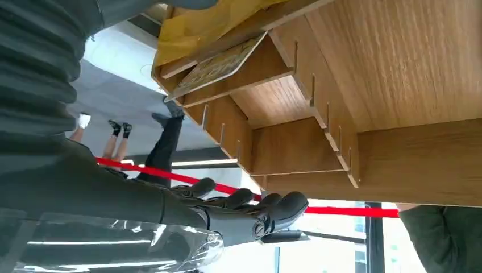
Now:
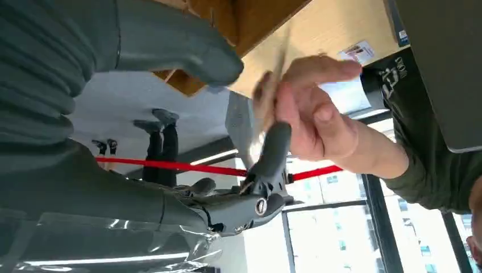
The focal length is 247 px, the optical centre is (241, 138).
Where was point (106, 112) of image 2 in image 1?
[129, 99]
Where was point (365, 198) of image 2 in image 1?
[364, 238]
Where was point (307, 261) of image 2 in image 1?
out of view
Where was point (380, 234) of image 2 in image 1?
out of view
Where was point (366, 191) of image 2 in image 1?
[367, 232]
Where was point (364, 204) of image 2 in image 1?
[361, 243]
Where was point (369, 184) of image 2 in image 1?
[371, 227]
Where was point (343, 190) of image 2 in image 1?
[342, 223]
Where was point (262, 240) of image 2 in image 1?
[251, 255]
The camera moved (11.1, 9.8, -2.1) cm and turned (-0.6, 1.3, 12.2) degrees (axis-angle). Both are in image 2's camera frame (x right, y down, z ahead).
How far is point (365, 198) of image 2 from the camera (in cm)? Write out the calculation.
Match in image 1: (364, 238)
Lens distortion: small
Corrected for the turn = (364, 238) rotated by (0.6, -1.3, -12.2) degrees = (374, 207)
Parallax in x = 374 - 365 = 9 px, too small to triangulate
Depth by eye ~ 312.3 cm
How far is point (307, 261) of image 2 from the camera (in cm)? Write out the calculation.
Match in image 1: out of view, so can't triangulate
Depth by eye ~ 349.7 cm
